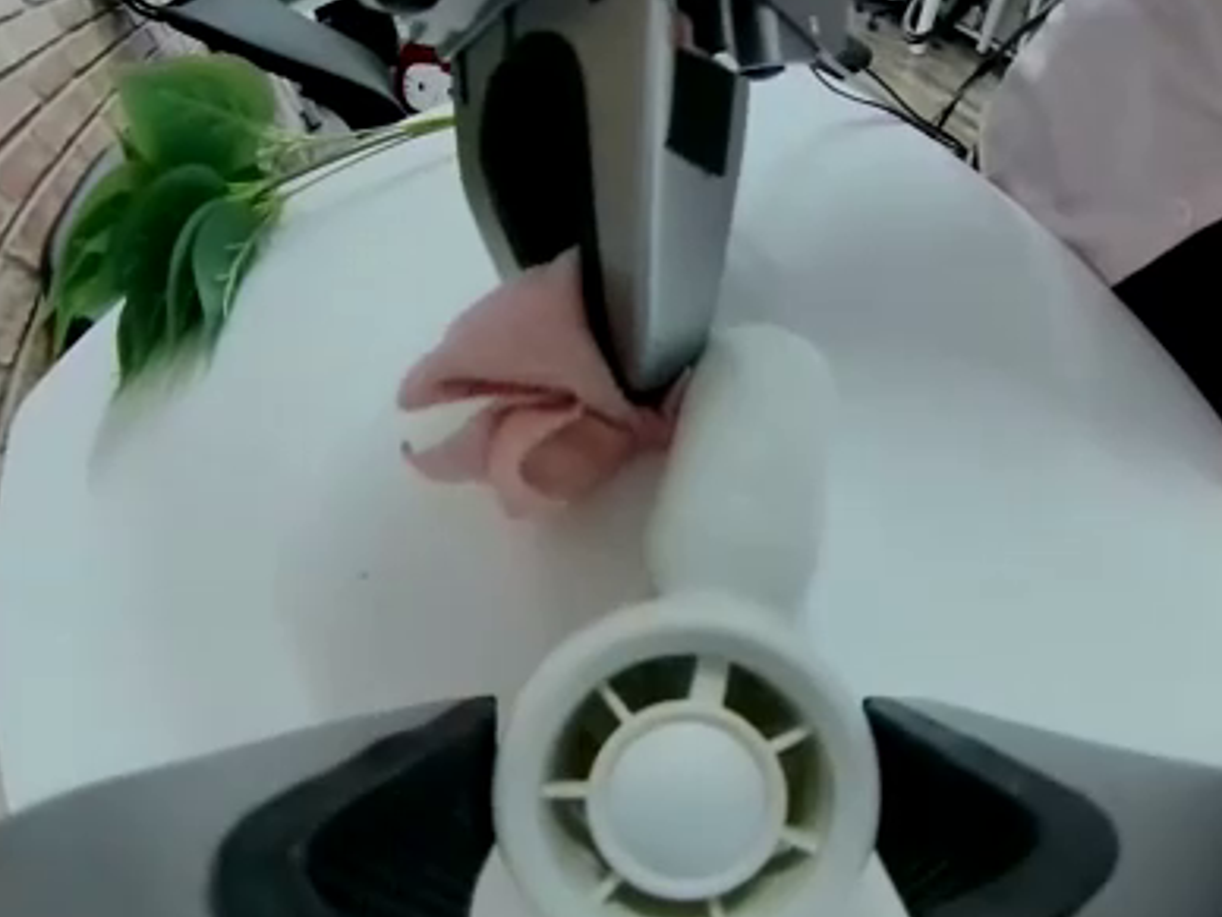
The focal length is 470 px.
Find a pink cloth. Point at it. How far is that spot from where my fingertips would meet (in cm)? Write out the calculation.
Where the fingertips would meet: pixel (710, 691), depth: about 11.0 cm
Pink cloth: pixel (555, 430), depth: about 11.0 cm
Ahead = object depth - fingertip depth = 11.0 - 11.0 = 0.0 cm
Right of the fingertips: about -3.7 cm
Down from the fingertips: about -6.4 cm
Distance = sqrt(ahead^2 + right^2 + down^2) = sqrt(0.0^2 + (-3.7)^2 + (-6.4)^2) = 7.4 cm
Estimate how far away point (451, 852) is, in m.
0.073
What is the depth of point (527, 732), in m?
0.087
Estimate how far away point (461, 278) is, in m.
0.168
